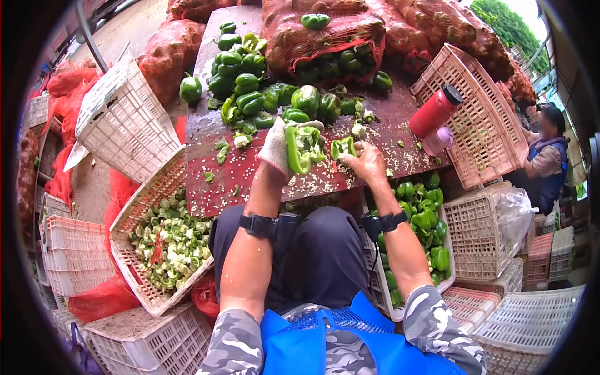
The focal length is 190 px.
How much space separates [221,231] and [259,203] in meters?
0.113

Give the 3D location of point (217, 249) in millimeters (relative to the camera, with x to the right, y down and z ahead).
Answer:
(-192, 137, 352)

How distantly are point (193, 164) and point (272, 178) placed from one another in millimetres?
284

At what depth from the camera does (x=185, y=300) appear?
49.1 cm

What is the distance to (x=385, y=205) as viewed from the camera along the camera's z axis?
0.389 m

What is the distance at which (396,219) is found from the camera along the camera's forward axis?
37.5 cm

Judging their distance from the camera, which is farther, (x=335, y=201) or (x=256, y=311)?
(x=335, y=201)

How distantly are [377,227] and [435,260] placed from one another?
1.316ft

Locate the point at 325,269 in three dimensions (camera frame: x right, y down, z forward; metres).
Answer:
(0.029, 0.169, 0.349)

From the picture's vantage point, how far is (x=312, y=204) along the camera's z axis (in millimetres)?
823

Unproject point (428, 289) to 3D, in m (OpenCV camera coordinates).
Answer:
(0.225, 0.202, 0.274)

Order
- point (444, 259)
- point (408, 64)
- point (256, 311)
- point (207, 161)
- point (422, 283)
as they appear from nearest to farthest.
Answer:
point (256, 311)
point (422, 283)
point (207, 161)
point (444, 259)
point (408, 64)

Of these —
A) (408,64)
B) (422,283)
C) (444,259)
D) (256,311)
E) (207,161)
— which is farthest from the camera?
(408,64)

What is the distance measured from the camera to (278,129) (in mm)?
338

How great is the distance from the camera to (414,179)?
24.71 inches

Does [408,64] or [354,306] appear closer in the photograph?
[354,306]

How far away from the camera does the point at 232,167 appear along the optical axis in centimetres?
47.7

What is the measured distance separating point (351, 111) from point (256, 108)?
29.0 cm

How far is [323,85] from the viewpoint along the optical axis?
58.4 centimetres

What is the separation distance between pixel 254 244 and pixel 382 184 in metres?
0.287

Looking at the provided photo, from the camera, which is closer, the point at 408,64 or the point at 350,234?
the point at 350,234

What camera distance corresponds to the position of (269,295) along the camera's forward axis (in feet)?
1.321

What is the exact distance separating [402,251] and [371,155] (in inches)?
8.88
